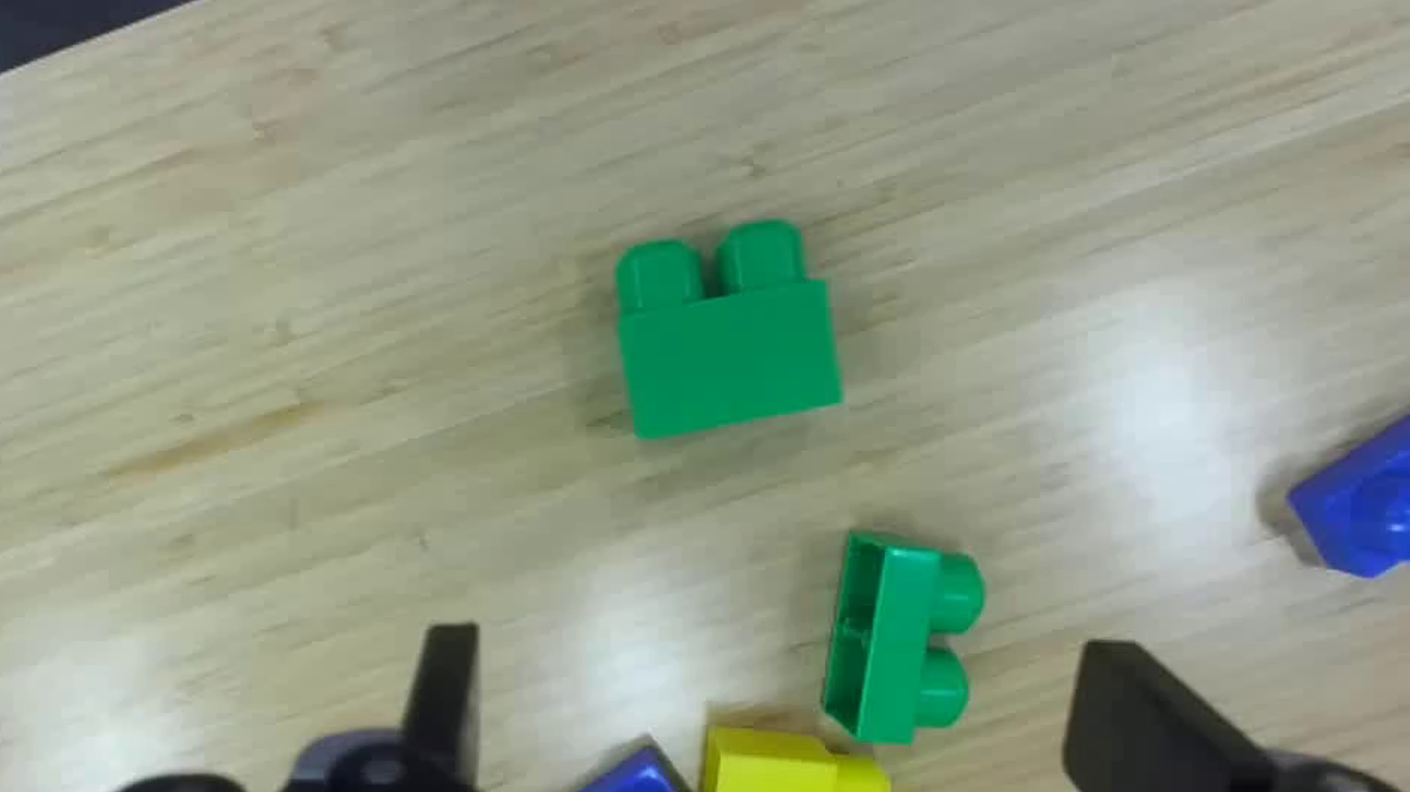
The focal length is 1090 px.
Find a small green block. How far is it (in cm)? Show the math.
Position in the image: (728, 352)
Edge pixels: (621, 347), (829, 306)
Apparent size = √((829 - 621)² + (347 - 306)²) = 212 px
Physical size ≈ 6.3 cm
Depth = focal length × physical size / apparent size = 1090 × 6.3 / 212 = 32.4 cm
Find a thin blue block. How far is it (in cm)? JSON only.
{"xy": [1392, 501], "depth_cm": 33.1}
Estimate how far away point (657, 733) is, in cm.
38.0
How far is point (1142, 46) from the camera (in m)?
0.343
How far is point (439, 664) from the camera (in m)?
0.140
